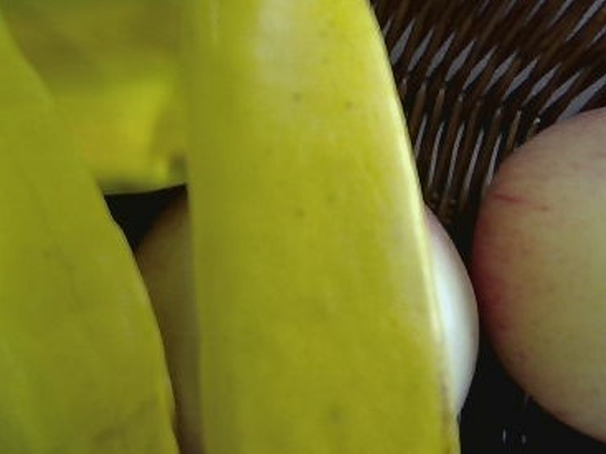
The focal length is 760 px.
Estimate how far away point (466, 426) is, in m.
0.201
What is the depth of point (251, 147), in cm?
10.0
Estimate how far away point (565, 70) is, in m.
0.209
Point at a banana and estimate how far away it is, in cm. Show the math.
Position in the image: (327, 420)
Edges: (193, 224), (423, 208)
Size in pixels = sqrt((423 - 193)^2 + (224 - 208)^2) = 231 px
Actual size: about 3.1 cm
Distance = focal length * actual size / size in pixels = 760 * 3.1 / 231 = 10.2 cm
